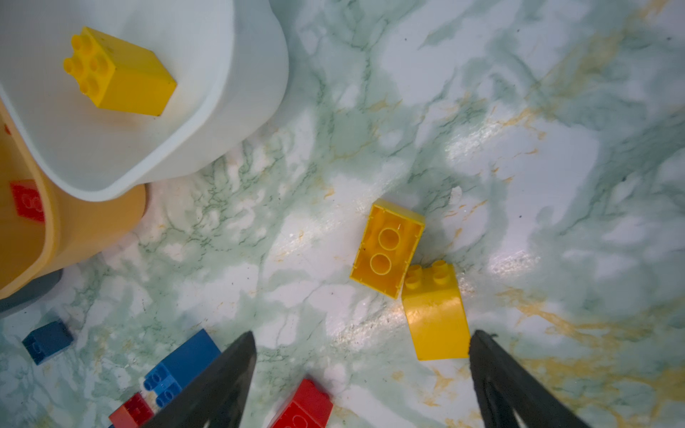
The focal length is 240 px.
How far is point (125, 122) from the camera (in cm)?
18.1
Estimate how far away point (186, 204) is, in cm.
20.3
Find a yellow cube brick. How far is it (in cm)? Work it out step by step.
Pixel: (120, 73)
Edges: (106, 108), (131, 43)
Span in pixels = √((131 - 106)² + (108 - 43)²) = 70 px
Actual span ≈ 4.5 cm
Distance from the camera = focal length · actual span / span in pixels = 240 · 4.5 / 70 = 15.4 cm
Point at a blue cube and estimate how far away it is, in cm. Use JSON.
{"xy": [201, 344], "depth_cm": 21.6}
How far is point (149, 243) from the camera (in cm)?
22.4
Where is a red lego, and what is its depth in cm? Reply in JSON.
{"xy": [310, 406], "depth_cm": 18.4}
